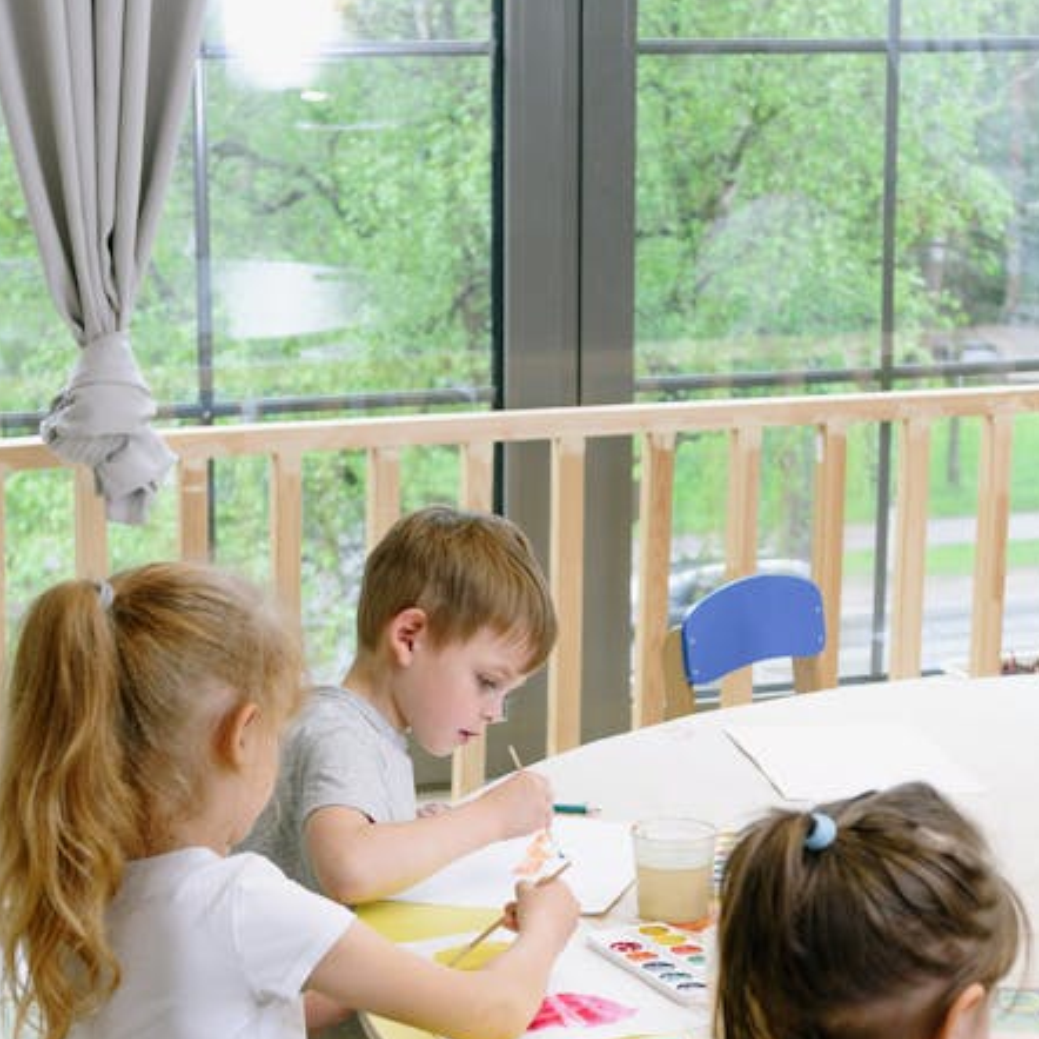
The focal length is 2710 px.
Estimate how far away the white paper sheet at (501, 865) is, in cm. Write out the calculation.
Endpoints: (415, 888), (622, 899)
Actual size ~ 17.0 cm
Apparent size = sqrt((622 - 415)**2 + (899 - 888)**2) = 207 px
Distance = focal length * actual size / apparent size = 2710 * 17.0 / 207 = 222.6 cm
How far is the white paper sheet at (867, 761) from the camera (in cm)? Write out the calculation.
Endpoints: (728, 729), (978, 789)
Actual size ~ 23.9 cm
Apparent size = sqrt((978 - 728)**2 + (789 - 729)**2) = 257 px
Distance = focal length * actual size / apparent size = 2710 * 23.9 / 257 = 252.0 cm
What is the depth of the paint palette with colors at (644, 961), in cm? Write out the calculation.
Endpoints: (589, 942), (712, 953)
Actual size ~ 9.3 cm
Apparent size = sqrt((712 - 589)**2 + (953 - 942)**2) = 123 px
Distance = focal length * actual size / apparent size = 2710 * 9.3 / 123 = 204.9 cm
